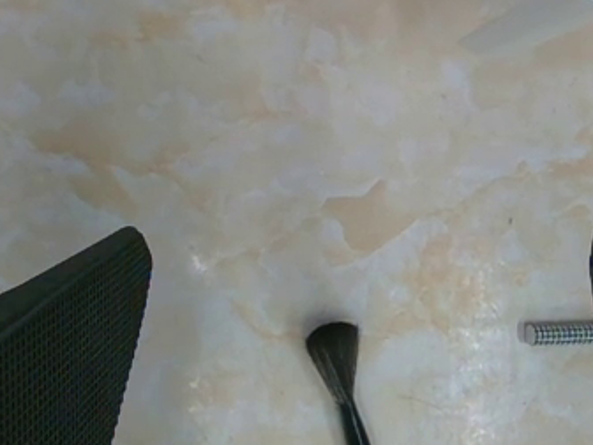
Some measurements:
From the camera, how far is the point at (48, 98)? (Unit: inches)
12.5 in
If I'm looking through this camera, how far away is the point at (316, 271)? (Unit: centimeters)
33.7 cm
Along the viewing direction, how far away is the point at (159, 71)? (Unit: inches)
12.8 in
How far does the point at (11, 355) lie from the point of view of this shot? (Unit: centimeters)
9.7 cm
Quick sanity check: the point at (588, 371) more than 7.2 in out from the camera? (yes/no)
yes
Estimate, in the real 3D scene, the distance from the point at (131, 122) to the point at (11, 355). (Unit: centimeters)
23.6 cm
